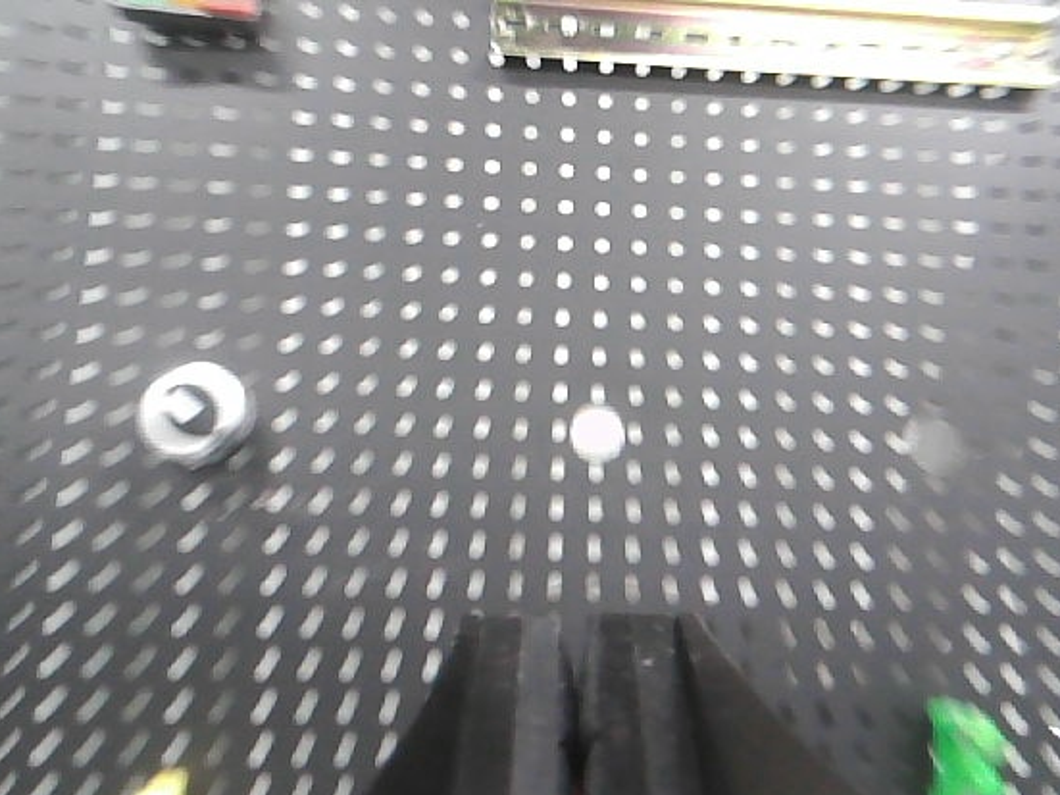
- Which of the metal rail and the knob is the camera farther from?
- The metal rail.
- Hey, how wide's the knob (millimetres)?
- 43 millimeters.
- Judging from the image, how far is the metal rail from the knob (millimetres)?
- 288 millimeters.
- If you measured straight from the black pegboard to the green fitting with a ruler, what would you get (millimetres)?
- 212 millimeters.
